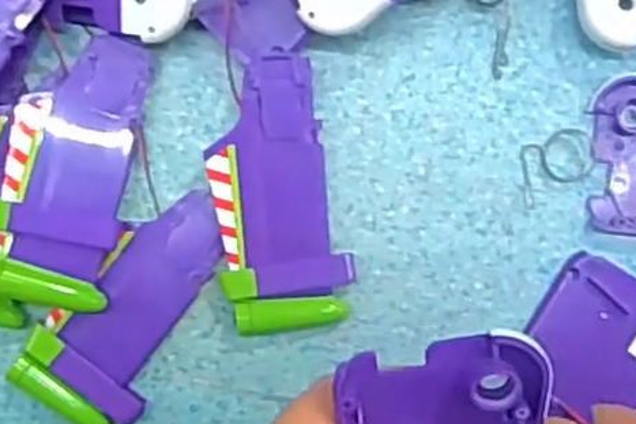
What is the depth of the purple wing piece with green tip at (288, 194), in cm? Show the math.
Edge pixels: (249, 62), (308, 329)
True size ≈ 9.2 cm
Size in the image = √((308 - 249)² + (329 - 62)²) = 273 px
Focal length ≈ 880 px
Distance = focal length × true size / size in the image = 880 × 9.2 / 273 = 29.7 cm
